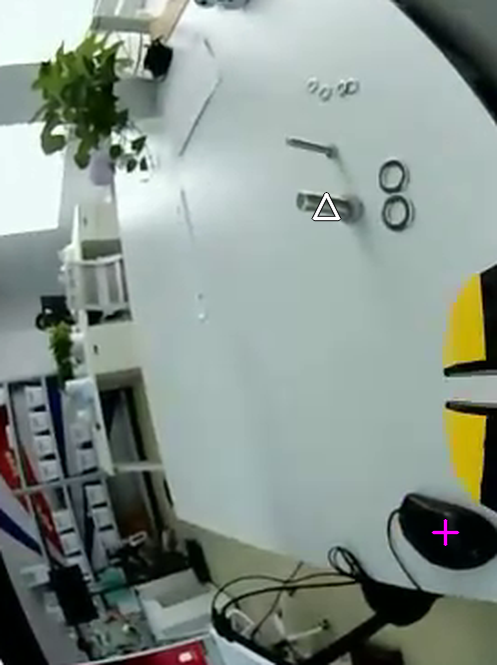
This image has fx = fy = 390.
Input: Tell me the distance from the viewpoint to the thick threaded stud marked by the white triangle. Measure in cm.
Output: 35.7
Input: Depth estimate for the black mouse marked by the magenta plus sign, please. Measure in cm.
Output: 27.3
